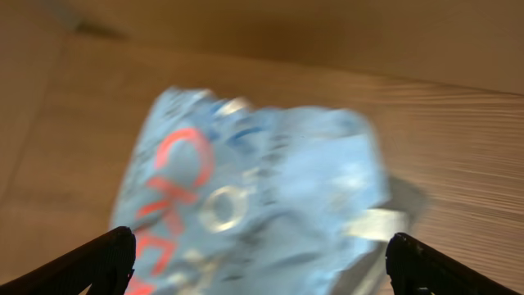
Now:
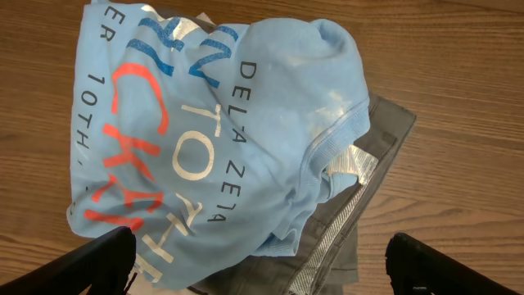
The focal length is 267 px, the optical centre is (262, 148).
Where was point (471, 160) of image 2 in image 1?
[491, 234]
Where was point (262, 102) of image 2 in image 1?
[289, 170]
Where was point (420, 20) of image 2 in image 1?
[431, 100]
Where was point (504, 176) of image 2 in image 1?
out of view
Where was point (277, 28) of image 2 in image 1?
[305, 110]
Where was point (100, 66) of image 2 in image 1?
[159, 132]
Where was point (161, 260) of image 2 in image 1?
out of view
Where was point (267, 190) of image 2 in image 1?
[289, 248]
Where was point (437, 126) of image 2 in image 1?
[453, 198]
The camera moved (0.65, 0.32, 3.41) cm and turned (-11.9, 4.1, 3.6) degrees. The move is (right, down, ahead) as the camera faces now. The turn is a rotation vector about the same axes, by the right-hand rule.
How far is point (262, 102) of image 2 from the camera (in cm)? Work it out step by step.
In image 1: (289, 170)
Lens distortion: small
With the camera's turn undone = (289, 170) rotated by (11.9, -4.1, -3.6) degrees = (269, 113)
Shift in y = 113 − 102 = 11 px
Pixels from centre = 113 − 148 = -35 px
Depth = (focal length × move down − pixels from centre × move ahead) ÷ shift = (267 × 0.32 − (-35) × 3.41) ÷ 11 = (85.44 − (-119.35)) ÷ 11 = 204.79 ÷ 11 = 18.6 cm
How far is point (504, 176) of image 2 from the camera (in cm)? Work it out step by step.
In image 1: out of view, so can't triangulate
Estimated depth ≈ 32.3 cm
